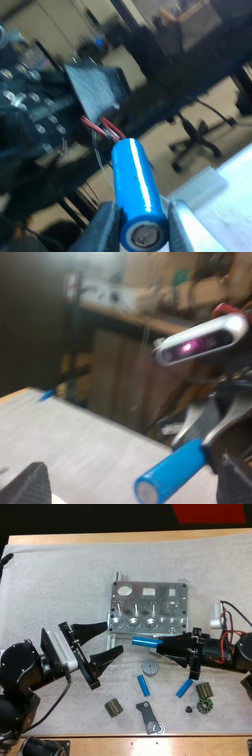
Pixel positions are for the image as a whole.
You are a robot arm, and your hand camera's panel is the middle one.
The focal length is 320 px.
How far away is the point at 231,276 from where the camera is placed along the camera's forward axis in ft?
3.727

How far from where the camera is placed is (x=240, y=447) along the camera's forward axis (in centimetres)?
23.5

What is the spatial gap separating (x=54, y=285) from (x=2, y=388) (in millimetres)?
442

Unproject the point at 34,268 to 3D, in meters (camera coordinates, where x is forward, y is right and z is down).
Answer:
(1.138, -0.323, -0.386)

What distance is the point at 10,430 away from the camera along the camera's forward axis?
714 millimetres

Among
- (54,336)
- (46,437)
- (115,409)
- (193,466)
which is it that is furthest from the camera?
(115,409)

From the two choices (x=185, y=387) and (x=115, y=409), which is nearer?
(x=185, y=387)

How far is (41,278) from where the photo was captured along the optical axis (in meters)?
1.184

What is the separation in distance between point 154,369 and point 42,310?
1.816 feet

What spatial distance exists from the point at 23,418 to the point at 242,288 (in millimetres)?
849

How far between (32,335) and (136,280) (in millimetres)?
495

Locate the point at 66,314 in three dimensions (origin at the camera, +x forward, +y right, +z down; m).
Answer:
(1.368, -0.254, -0.270)

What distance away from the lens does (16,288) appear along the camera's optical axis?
3.615 ft

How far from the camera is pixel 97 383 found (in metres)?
1.735

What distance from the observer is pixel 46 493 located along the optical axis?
0.097m

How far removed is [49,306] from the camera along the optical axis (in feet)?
4.138
